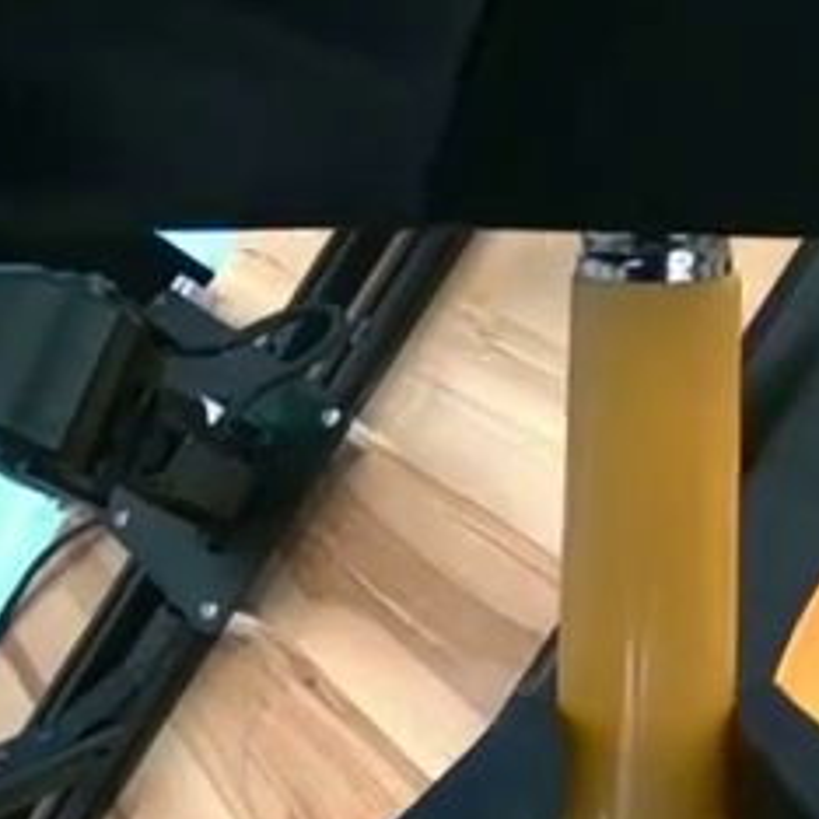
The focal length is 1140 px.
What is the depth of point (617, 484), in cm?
9.5
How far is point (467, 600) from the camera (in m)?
0.471
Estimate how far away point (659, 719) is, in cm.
9.7
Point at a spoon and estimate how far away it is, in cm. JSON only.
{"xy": [649, 719], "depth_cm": 9.7}
